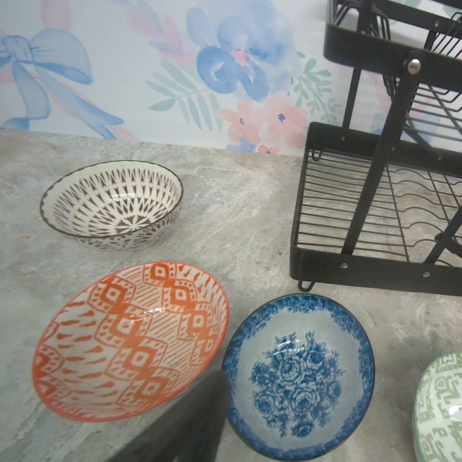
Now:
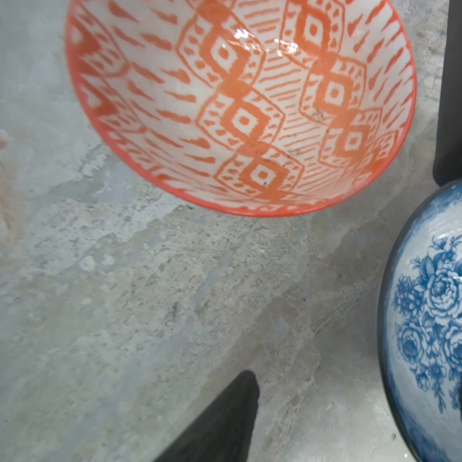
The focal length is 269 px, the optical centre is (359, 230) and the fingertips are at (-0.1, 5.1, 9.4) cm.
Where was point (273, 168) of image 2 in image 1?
[159, 381]
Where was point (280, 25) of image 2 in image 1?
[161, 298]
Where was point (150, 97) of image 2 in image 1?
[75, 371]
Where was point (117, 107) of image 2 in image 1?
[56, 386]
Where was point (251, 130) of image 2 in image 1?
[144, 362]
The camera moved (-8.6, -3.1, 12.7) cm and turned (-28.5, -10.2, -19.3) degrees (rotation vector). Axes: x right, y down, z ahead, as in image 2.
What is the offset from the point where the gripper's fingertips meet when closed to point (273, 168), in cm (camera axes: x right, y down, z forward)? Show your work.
In image 1: (159, 381)
Lens distortion: small
Without the rotation = (159, 381) rotated by (28.5, 10.2, 19.3) degrees = (226, 177)
Shift in x = 226 − 273 = -47 px
Pixels from centre = 226 − 359 = -133 px
Depth = (focal length × move right − pixels from centre × move ahead) / shift = (269 × (-8.6) − (-133) × 12.7) / (-47) = (-2313.4 − (-1689.1)) / (-47) = -624.3 / (-47) = 13.3 cm
Right of the camera ≈ -4.2 cm
Down from the camera ≈ -2.8 cm
Offset = (right, down, depth) − fingertips = (-4.2, -2.8, 13.3) − (-0.1, 5.1, 9.4) = (-4.1, -7.9, 3.9) cm
Between the fingers? no
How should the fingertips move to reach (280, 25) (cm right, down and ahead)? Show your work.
In image 1: (161, 298)
Lens distortion: small, but non-square pixels can throw off triangulation
Depth by eye ≈ 13.6 cm
Right of the camera ≈ -4.0 cm
Down from the camera ≈ -9.7 cm
Offset = (right, down, depth) − fingertips = (-4.0, -9.7, 13.6) − (-0.1, 5.1, 9.4) = (-3.9, -14.8, 4.2) cm
Between the fingers? no
